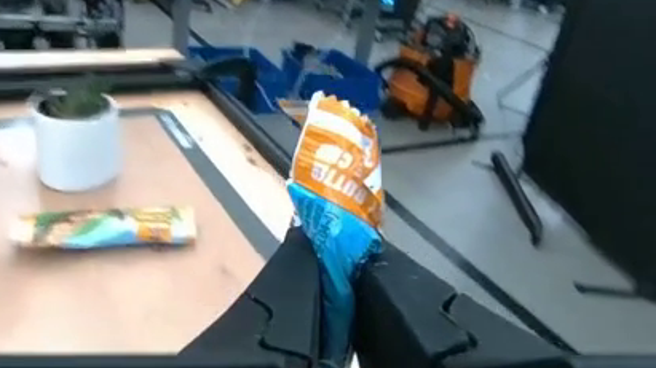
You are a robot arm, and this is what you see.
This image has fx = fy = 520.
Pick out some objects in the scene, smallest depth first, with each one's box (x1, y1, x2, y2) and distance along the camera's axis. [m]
1. white plant pot: [30, 96, 123, 193]; 0.462 m
2. green succulent plant: [41, 76, 110, 119]; 0.468 m
3. orange vacuum cleaner: [375, 14, 484, 135]; 2.762 m
4. blue plastic bin: [188, 46, 287, 113]; 2.878 m
5. blue plastic bin: [283, 49, 381, 112]; 2.911 m

